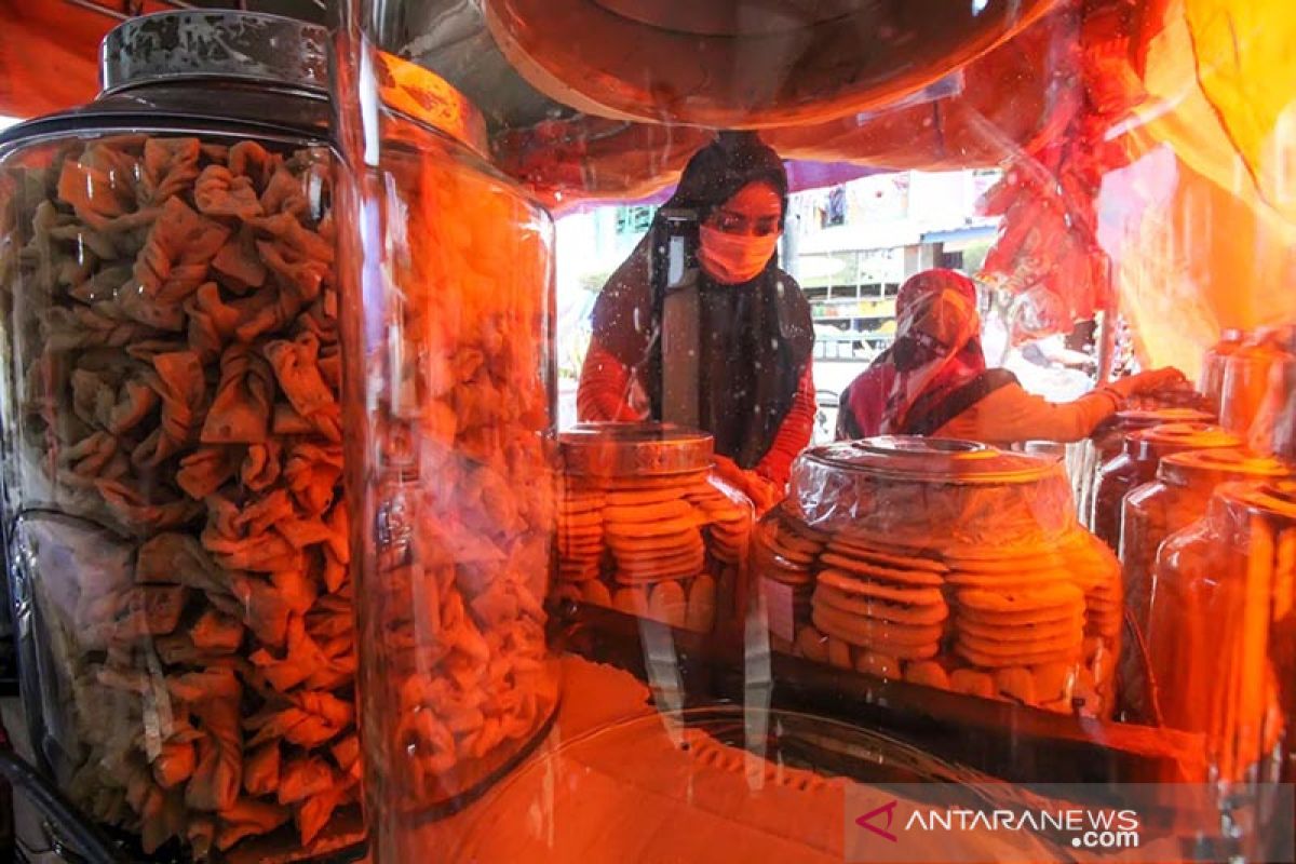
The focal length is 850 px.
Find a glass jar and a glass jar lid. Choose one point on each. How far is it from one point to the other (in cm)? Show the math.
Glass jar: at (941, 571), depth ≈ 53.0 cm
Glass jar lid: at (932, 461), depth ≈ 54.2 cm
Difference across the image ≈ 6.8 cm
Depth difference = 54.2 − 53.0 = 1.2 cm
Distance = √(difference across the image² + depth difference²) = √(6.8² + 1.2²) = 6.9 cm
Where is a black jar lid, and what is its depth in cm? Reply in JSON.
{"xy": [214, 51], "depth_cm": 54.0}
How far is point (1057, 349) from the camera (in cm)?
53.3
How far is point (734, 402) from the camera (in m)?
0.626
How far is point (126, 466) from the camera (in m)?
0.498
